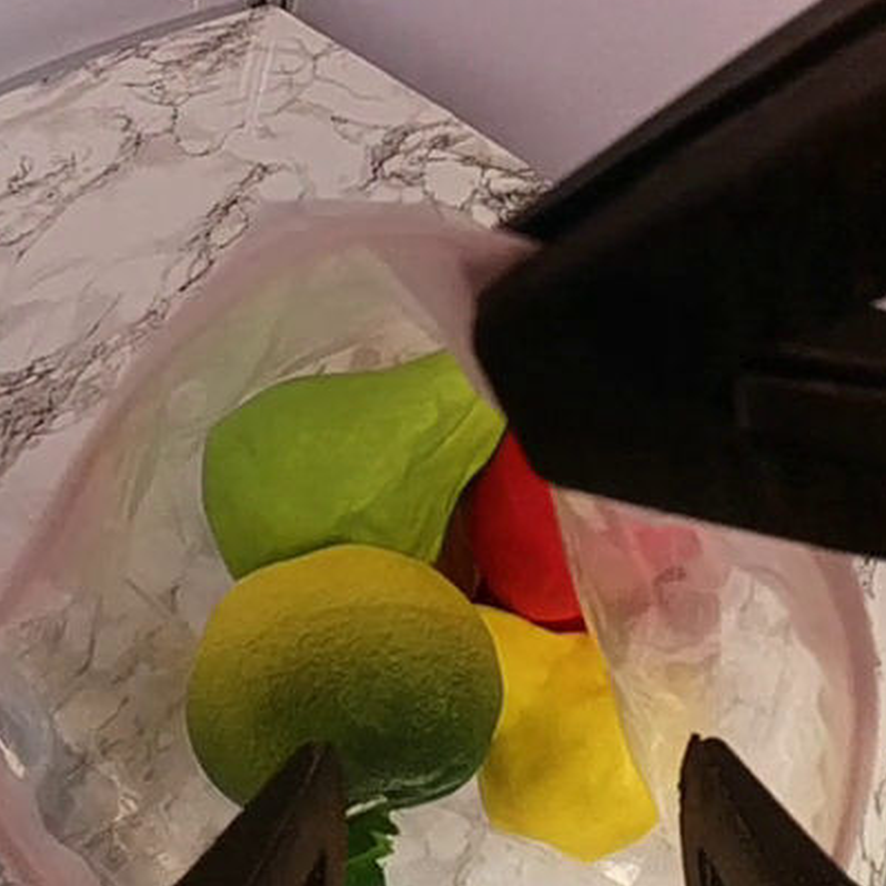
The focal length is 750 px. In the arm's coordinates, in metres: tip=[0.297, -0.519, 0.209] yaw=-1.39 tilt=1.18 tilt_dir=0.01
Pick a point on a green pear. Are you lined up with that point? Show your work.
Green pear: at (329, 460)
Going straight down, the gripper lands at: (511, 778)
Error right in the picture ≈ -0.027 m
Error up in the picture ≈ 0.075 m
Picture right, in the arm's axes = (cos(yaw), sin(yaw)) = (cos(-1.39), sin(-1.39)) = (0.180, -0.984)
Picture up, in the arm's axes = (-sin(yaw), cos(yaw)) = (0.984, 0.180)
Move = error right · picture right + error up · picture up = -0.027 · (0.180, -0.984) + 0.075 · (0.984, 0.180) = (0.069, 0.040) m
Goal = tip + move = (0.297, -0.519) + (0.069, 0.040) = (0.366, -0.479) m
Distance to move = √(0.069² + 0.040²) = 0.080 m
Lined up (within 0.02 m)? 0.080 ≥ 0.02, so no
